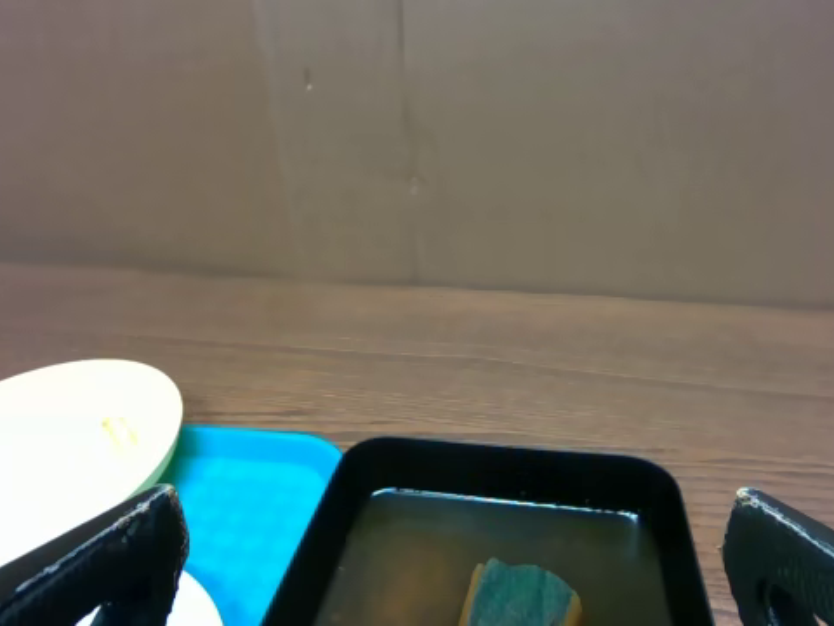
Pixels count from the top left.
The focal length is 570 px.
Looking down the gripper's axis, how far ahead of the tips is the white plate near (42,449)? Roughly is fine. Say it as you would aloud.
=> twenty-three centimetres
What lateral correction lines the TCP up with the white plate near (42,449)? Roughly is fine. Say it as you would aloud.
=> left by twenty-eight centimetres
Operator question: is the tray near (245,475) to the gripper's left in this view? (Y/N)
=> Y
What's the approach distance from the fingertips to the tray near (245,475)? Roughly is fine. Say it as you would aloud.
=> twenty-two centimetres
